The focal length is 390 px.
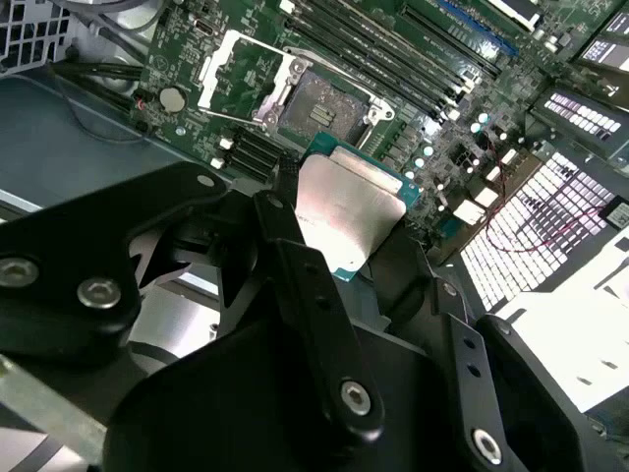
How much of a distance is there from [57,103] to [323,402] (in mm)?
347

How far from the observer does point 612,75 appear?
9.75 inches

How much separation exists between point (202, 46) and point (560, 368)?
0.562 meters

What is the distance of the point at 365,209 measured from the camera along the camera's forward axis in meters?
0.146

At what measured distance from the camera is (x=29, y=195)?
0.222m

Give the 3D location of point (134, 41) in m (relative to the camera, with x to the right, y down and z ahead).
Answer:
(-0.145, -0.156, 0.313)

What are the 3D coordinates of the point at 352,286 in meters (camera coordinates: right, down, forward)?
(0.033, 0.044, 0.330)

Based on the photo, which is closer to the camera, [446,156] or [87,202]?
[87,202]

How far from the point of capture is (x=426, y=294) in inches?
4.68

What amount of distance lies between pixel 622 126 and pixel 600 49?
0.107 m

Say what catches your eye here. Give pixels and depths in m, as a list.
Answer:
- cpu [348, 211]: 0.147 m

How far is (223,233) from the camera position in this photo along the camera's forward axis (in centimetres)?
10.3

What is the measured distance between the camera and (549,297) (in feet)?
0.755

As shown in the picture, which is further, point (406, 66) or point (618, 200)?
point (406, 66)

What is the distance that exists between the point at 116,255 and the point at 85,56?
334mm

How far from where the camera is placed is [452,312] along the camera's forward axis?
10.8 cm

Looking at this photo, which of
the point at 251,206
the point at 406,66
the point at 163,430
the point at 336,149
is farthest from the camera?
the point at 406,66

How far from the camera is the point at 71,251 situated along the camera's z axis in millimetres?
66
